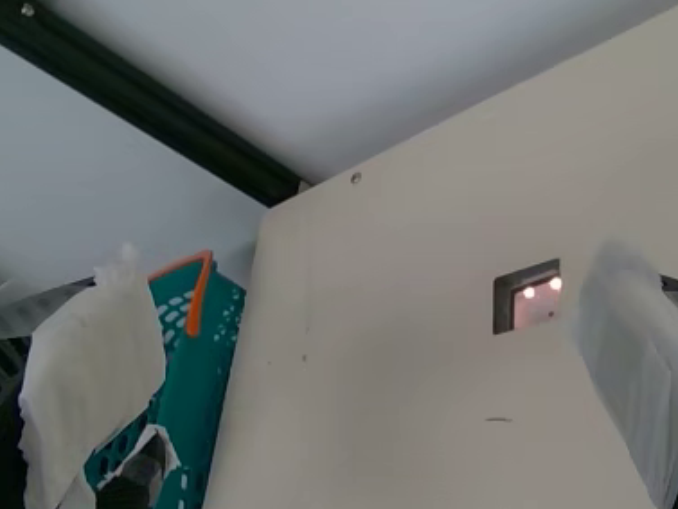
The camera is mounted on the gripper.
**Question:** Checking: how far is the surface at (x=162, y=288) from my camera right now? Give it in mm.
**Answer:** About 948 mm

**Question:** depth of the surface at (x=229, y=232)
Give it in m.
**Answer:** About 1.040 m

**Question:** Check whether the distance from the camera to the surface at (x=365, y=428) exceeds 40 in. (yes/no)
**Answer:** No

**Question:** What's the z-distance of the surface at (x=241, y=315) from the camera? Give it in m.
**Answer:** About 0.854 m

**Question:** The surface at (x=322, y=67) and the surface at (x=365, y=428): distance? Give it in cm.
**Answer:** About 37.7 cm

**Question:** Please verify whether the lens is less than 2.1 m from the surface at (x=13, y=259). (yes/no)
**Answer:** Yes

